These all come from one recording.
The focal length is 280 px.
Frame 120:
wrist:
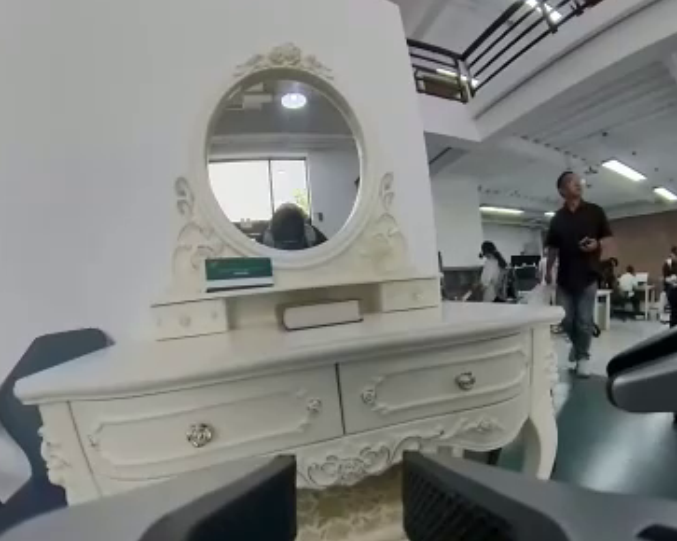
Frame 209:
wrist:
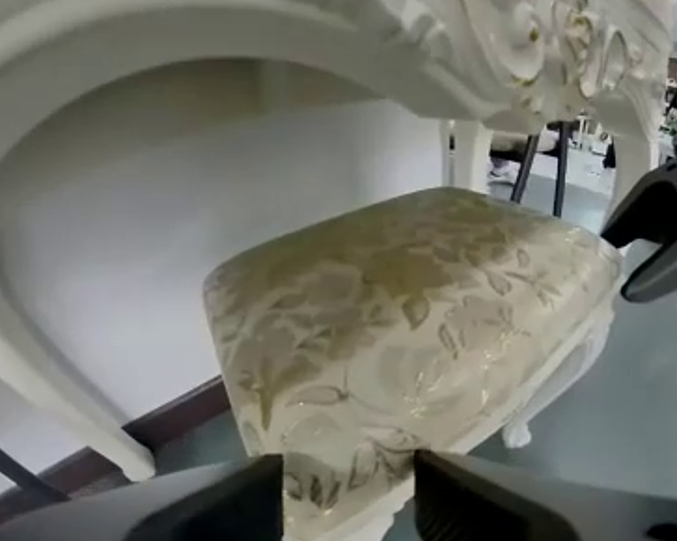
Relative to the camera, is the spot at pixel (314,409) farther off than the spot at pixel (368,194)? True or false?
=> False.
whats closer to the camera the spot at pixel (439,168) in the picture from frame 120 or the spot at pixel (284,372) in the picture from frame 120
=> The spot at pixel (284,372) in the picture from frame 120.
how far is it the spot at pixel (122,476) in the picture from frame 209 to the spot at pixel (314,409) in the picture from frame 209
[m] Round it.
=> 0.68 meters.
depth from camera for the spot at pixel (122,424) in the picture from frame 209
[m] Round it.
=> 0.45 meters.
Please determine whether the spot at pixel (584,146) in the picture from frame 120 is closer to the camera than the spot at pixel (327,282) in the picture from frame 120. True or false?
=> False.
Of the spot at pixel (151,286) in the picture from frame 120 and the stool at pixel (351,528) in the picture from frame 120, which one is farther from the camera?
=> The spot at pixel (151,286) in the picture from frame 120.
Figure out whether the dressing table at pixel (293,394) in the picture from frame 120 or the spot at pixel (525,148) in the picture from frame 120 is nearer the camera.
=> The dressing table at pixel (293,394) in the picture from frame 120.
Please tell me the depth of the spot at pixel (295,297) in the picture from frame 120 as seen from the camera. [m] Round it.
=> 0.66 meters.
